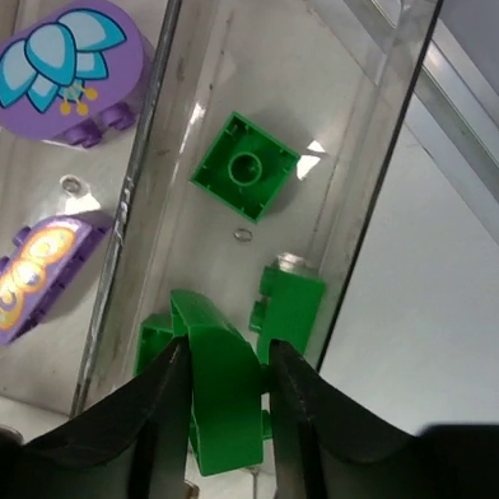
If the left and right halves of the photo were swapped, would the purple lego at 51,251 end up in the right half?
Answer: yes
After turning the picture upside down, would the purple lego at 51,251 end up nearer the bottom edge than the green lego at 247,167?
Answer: no
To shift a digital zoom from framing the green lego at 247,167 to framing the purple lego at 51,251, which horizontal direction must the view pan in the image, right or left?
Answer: left
